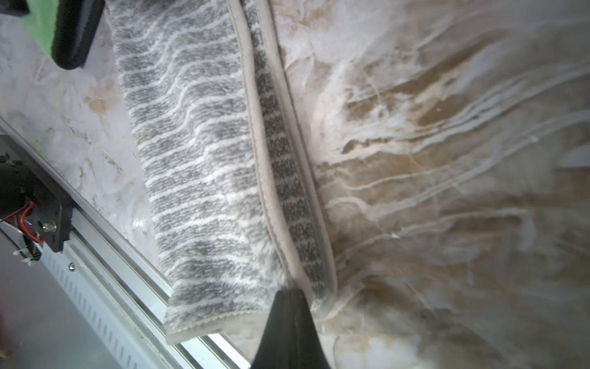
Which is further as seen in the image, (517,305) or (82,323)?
(82,323)

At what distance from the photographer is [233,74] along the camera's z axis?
0.128 meters

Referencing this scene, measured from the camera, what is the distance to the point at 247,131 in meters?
0.125

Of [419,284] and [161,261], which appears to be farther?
[161,261]

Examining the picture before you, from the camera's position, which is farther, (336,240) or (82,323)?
(82,323)

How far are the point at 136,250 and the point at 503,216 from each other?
0.878ft

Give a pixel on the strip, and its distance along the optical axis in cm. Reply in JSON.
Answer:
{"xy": [191, 160], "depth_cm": 14.2}

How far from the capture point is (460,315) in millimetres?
97

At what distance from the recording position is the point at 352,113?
0.359 ft

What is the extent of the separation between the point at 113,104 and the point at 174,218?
13.0 centimetres

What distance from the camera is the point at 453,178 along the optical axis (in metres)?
0.094

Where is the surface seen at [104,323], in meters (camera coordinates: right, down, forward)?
(-0.204, 0.144, 0.227)

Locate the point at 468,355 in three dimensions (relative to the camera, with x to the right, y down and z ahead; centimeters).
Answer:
(8.4, 7.6, 9.7)

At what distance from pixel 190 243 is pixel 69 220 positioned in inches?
8.54

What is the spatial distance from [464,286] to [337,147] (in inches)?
3.37

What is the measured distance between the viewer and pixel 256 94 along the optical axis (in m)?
0.122

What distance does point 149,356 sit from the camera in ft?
0.652

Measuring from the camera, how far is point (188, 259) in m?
0.143
